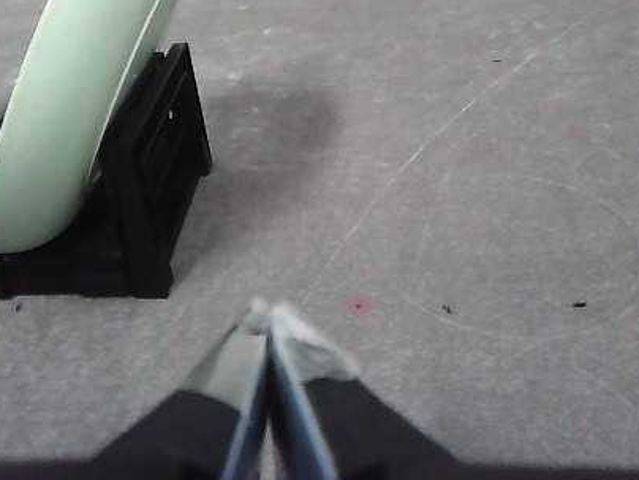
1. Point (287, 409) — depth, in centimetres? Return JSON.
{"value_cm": 10.5}
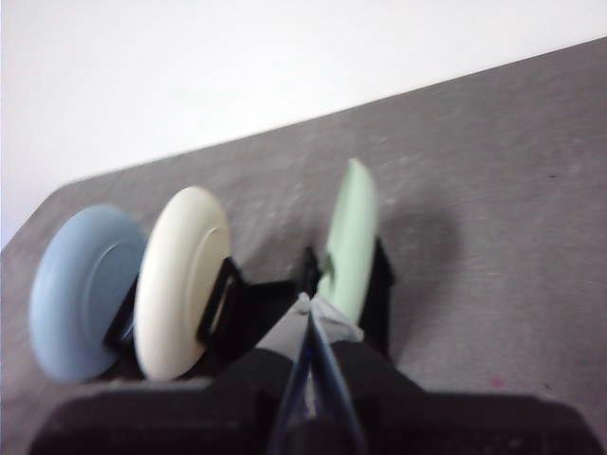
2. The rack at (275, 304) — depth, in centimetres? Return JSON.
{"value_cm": 51.0}
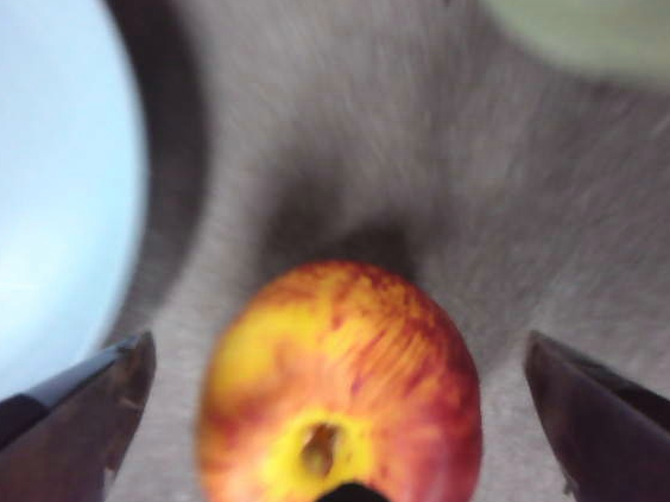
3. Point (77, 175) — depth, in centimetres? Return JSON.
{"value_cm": 17.4}
